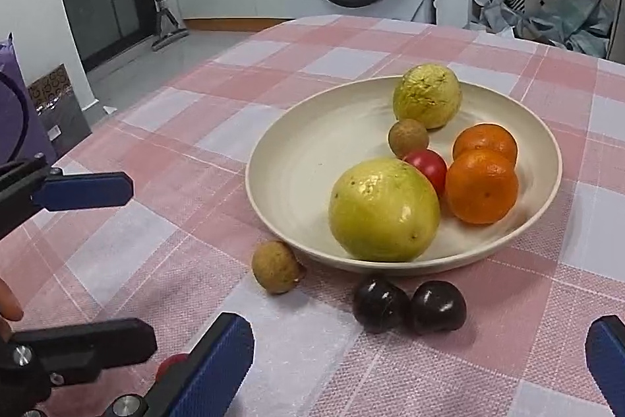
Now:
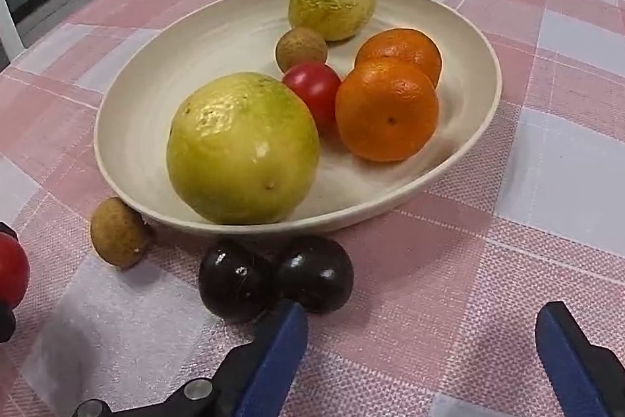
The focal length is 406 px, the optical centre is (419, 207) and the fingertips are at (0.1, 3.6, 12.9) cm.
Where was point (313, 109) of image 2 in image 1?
[434, 185]
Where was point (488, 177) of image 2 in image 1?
[553, 235]
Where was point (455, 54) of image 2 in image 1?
[525, 141]
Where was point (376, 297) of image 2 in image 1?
[477, 317]
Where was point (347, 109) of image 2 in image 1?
[456, 186]
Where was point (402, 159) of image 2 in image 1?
[492, 222]
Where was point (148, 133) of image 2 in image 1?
[285, 192]
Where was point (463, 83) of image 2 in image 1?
[532, 165]
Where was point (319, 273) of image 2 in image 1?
[444, 296]
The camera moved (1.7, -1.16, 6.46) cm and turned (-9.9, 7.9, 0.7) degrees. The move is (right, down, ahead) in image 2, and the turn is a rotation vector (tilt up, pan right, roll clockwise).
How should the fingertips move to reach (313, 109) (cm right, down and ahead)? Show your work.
In image 1: (434, 185)
Lens distortion: too large to triangulate
Depth ≈ 15.8 cm
Right of the camera ≈ -4.3 cm
Down from the camera ≈ -4.0 cm
Offset = (right, down, depth) − fingertips = (-4.3, -4.0, 15.8) − (0.1, 3.6, 12.9) = (-4.4, -7.6, 2.9) cm
Between the fingers? no
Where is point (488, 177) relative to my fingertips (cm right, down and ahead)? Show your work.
In image 1: (553, 235)
Lens distortion: too large to triangulate
Depth ≈ 17.8 cm
Right of the camera = (x − centre x) × depth ÷ focal length = (488 − 419) × 17.8 ÷ 406 = 3.0 cm
Down from the camera = (y − centre y) × depth ÷ focal length = (177 − 207) × 17.8 ÷ 406 = -1.3 cm
Offset = (right, down, depth) − fingertips = (3.0, -1.3, 17.8) − (0.1, 3.6, 12.9) = (2.9, -4.9, 4.9) cm
Between the fingers? no
